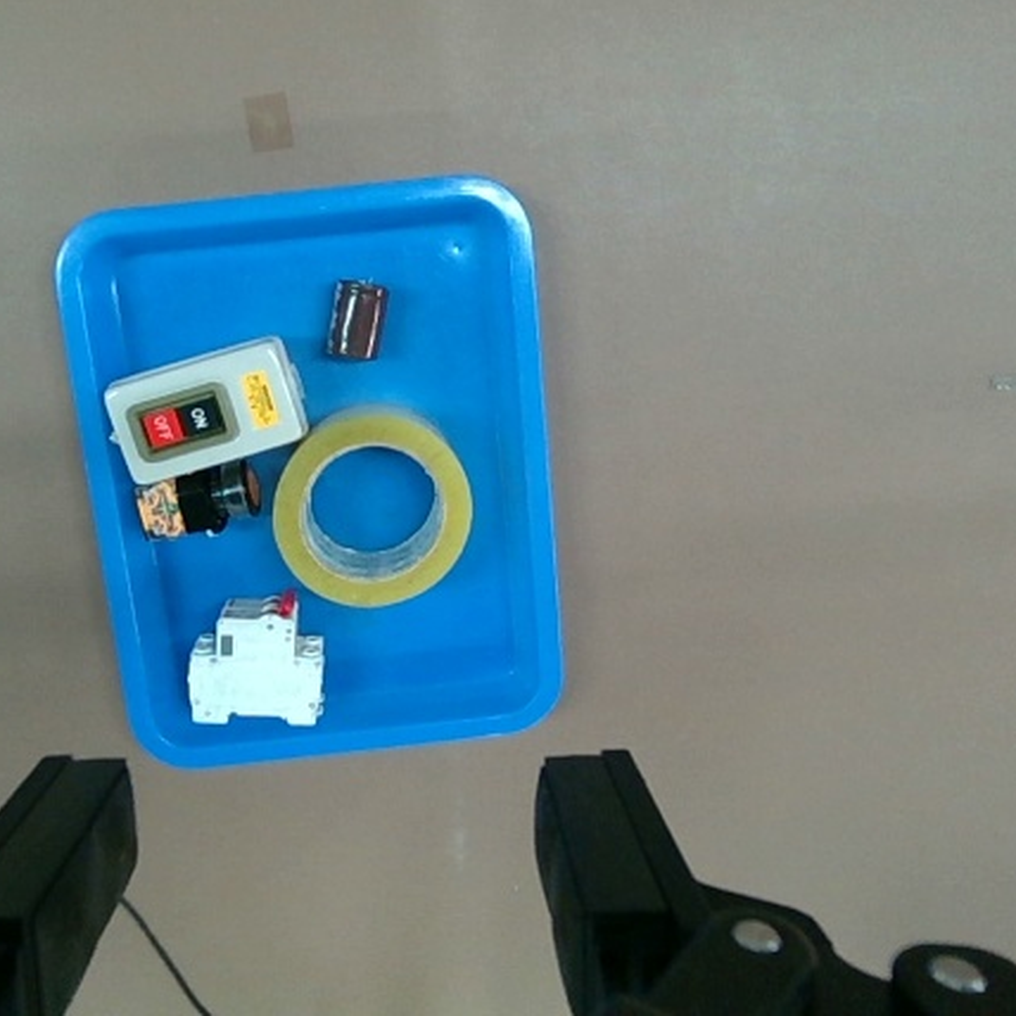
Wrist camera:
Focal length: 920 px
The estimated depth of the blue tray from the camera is 53 cm.
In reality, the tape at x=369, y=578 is 11 cm wide.
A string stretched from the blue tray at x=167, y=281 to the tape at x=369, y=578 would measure 21 cm.
